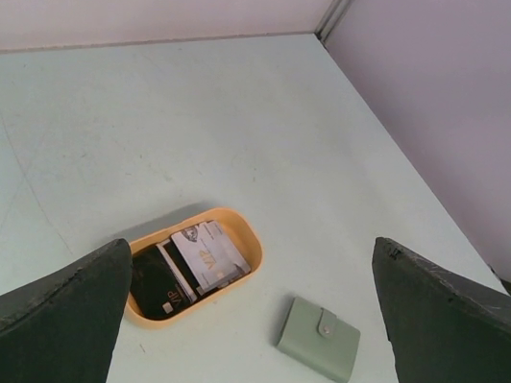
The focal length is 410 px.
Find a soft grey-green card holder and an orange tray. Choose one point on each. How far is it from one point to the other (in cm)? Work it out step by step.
Soft grey-green card holder: at (317, 339), depth ≈ 53.6 cm
Orange tray: at (237, 228), depth ≈ 56.9 cm
Difference in the image plane ≈ 17.6 cm
Depth difference = 56.9 - 53.6 = 3.3 cm
Straight-line distance = √(difference in the image plane² + depth difference²) = √(17.6² + 3.3²) = 17.9 cm
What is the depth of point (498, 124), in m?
0.762
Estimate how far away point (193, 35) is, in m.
0.784
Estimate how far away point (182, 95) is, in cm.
69.0
